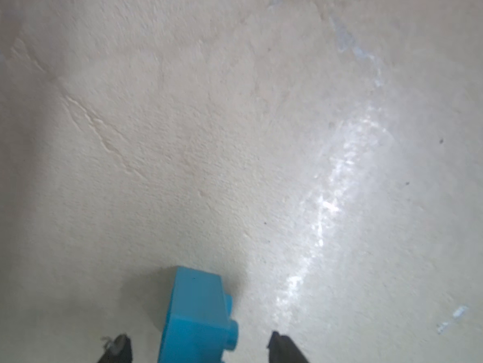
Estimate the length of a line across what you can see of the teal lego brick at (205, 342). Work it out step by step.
Actual size ≈ 2.3 cm
Endpoints: (162, 334), (235, 349)
Size in pixels = √((235 - 162)² + (349 - 334)²) = 75 px
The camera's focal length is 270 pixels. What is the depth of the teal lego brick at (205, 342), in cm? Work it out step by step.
Distance = focal length × actual size / size in pixels = 270 × 2.3 / 75 = 8.3 cm
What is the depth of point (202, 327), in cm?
7.9
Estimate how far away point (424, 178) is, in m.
0.104
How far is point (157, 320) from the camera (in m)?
0.109
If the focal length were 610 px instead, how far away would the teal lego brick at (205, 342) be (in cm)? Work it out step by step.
Distance = focal length × actual size / size in pixels = 610 × 2.3 / 75 = 18.7 cm
